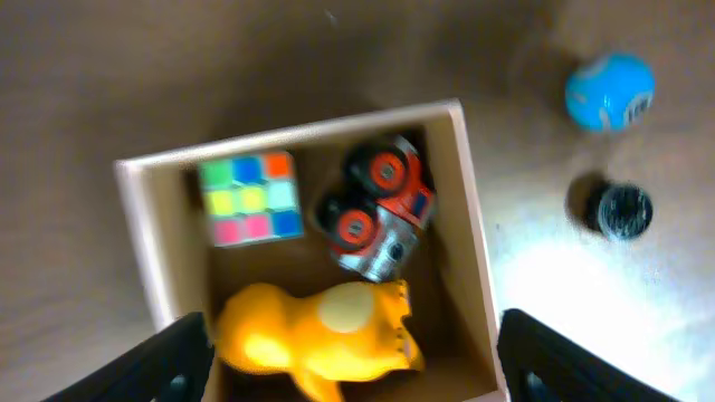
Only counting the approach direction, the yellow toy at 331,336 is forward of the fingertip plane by 10.0 centimeters.
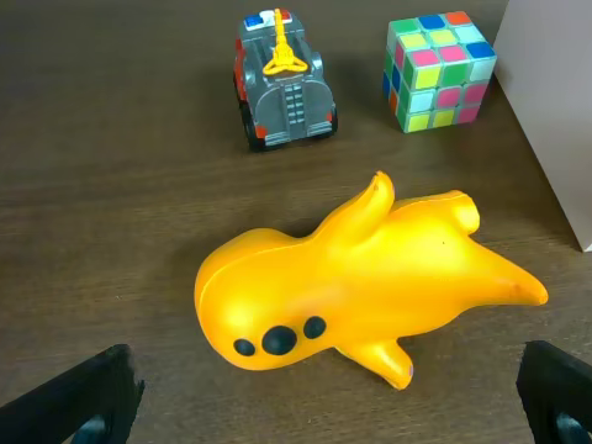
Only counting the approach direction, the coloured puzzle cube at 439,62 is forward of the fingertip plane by 19.8 centimeters.
